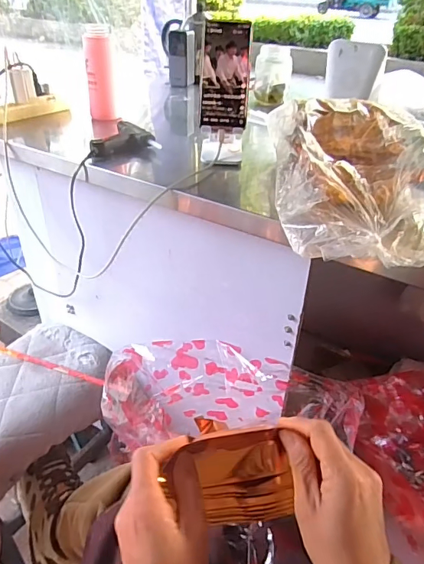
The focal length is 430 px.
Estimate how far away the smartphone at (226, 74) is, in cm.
64.7
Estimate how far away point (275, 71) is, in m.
0.925
